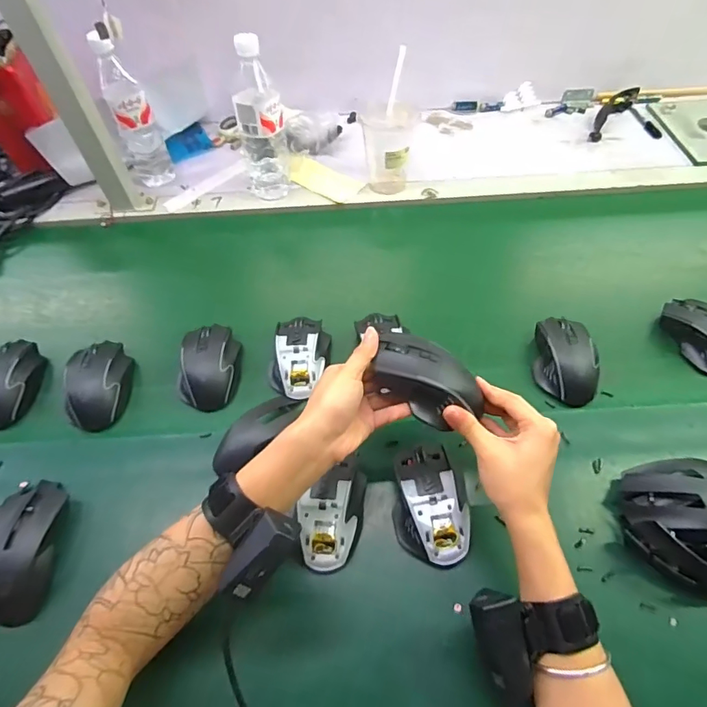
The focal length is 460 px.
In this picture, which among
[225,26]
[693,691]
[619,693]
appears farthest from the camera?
[225,26]

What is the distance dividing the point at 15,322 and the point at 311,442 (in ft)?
1.893

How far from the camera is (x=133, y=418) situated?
565 millimetres

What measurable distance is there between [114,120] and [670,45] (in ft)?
3.261

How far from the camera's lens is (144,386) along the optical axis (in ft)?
1.943

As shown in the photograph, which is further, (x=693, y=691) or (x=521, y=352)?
(x=521, y=352)

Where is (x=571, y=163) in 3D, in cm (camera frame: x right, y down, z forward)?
(38.1, -33.3, 80.1)

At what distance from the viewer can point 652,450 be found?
0.503m

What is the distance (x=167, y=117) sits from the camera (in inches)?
33.80

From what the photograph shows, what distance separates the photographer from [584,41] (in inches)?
33.00

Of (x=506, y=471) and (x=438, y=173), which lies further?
(x=438, y=173)

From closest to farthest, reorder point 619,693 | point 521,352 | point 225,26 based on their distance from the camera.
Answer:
point 619,693 < point 521,352 < point 225,26

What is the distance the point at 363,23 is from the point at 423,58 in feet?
0.421

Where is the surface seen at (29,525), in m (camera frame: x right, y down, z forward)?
(-0.317, 0.168, 0.453)

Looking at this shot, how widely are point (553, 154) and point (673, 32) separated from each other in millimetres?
320

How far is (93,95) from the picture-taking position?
0.672m

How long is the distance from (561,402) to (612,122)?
0.652 metres

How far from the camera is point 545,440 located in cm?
38.5

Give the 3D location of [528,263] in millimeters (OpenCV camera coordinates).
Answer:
(278, -142, 725)

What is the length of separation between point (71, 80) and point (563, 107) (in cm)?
85.5

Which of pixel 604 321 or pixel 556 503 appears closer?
pixel 556 503

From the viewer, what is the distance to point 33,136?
2.350 feet

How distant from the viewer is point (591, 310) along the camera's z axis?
0.627m
